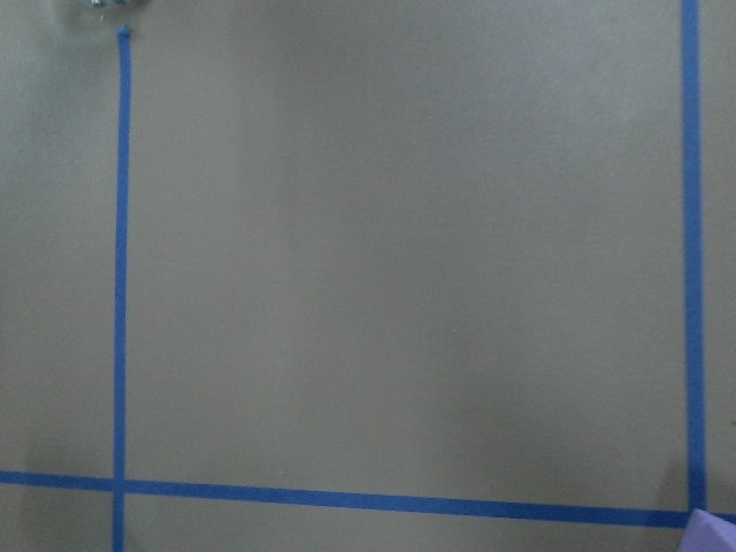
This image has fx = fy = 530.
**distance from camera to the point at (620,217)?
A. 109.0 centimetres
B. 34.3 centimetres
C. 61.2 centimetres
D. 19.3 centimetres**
B

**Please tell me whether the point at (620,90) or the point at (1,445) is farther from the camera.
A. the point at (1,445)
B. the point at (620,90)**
A

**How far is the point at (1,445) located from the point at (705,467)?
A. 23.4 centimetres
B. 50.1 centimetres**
B

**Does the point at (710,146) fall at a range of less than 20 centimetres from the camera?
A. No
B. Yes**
A

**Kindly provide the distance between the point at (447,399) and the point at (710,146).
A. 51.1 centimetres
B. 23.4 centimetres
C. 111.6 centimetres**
B

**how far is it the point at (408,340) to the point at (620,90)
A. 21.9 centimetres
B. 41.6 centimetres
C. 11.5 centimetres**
A

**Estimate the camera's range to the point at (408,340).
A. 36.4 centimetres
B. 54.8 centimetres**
A

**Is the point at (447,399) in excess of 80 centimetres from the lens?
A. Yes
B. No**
B

